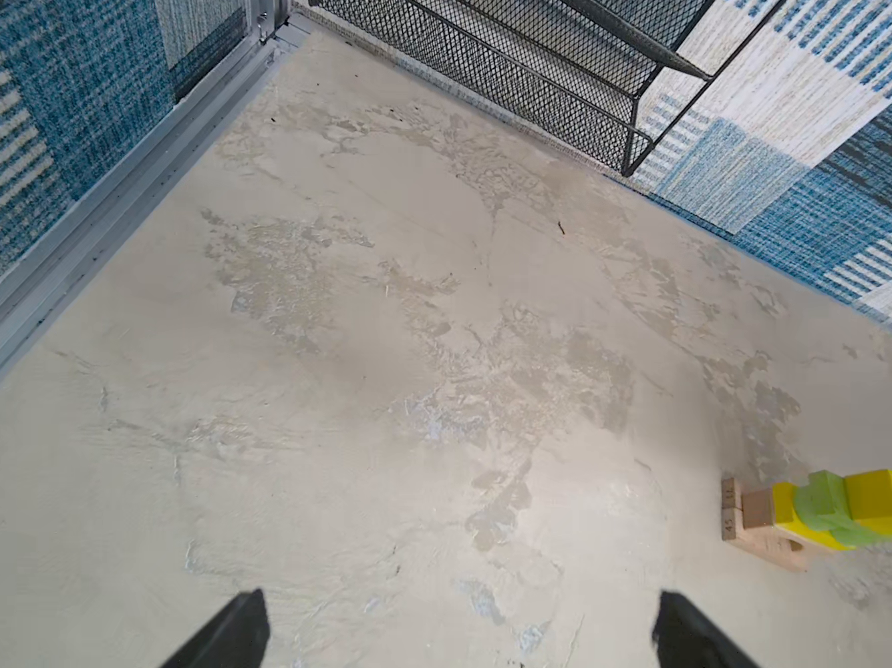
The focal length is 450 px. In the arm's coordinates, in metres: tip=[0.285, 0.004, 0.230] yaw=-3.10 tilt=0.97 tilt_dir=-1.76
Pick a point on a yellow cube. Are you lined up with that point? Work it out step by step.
Yellow cube: pixel (885, 496)
Where the gripper would land if it went straight down: (343, 570)
Error right in the picture ≈ 0.342 m
Error up in the picture ≈ 0.039 m
Picture right, in the arm's axes = (cos(yaw), sin(yaw)) = (cos(-3.10), sin(-3.10)) = (-0.999, -0.042)
Picture up, in the arm's axes = (-sin(yaw), cos(yaw)) = (0.042, -0.999)
Move = error right × picture right + error up × picture up = 0.342 × (-0.999, -0.042) + 0.039 × (0.042, -0.999) = (-0.340, -0.053) m
Goal = tip + move = (0.285, 0.004) + (-0.340, -0.053) = (-0.055, -0.049) m
Length of the move = √((-0.340)² + (-0.053)²) = 0.344 m
Lined up (within 0.02 m)? 0.344 ≥ 0.02, so no
